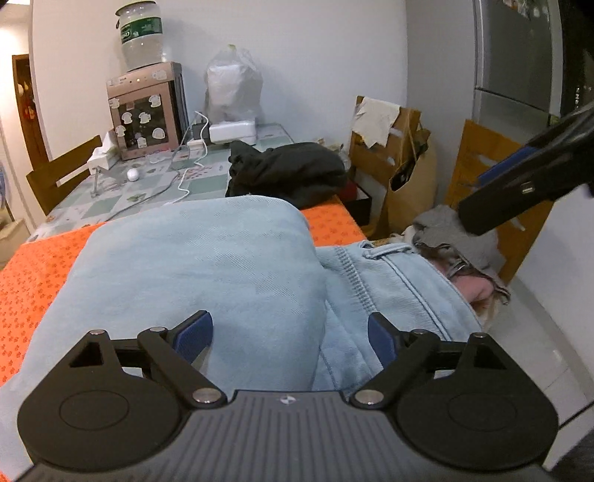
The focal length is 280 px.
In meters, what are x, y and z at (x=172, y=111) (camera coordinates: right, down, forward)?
(-0.410, -0.479, 0.810)

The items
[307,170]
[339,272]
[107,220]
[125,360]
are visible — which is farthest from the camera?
[107,220]

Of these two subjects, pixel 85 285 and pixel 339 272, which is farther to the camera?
pixel 339 272

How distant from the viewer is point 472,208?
98 millimetres

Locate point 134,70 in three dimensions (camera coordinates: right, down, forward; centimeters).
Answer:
(-59.0, -67.7, 75.8)

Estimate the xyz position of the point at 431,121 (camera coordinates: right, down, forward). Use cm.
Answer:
(61.7, -56.4, 101.0)

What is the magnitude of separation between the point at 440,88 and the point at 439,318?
110.8 centimetres

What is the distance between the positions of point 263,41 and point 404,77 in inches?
27.39

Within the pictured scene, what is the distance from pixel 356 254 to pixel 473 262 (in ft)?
1.648

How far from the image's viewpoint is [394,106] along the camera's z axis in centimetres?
89.0

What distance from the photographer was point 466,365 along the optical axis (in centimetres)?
6.5

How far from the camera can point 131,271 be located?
18.4 centimetres

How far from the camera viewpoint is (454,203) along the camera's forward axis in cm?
82.1

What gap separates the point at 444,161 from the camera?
0.993m

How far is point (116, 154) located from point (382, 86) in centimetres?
121.3

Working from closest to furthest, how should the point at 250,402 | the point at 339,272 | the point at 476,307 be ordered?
the point at 250,402
the point at 339,272
the point at 476,307

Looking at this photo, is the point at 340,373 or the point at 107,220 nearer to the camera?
the point at 340,373

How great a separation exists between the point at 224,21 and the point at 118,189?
2.724 feet

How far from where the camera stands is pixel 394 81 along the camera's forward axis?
3.594 ft

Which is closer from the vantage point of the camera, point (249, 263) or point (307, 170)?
point (249, 263)

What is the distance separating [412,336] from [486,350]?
0.029 metres

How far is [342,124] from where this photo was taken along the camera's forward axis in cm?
119.5

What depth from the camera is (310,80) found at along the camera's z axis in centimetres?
105.5
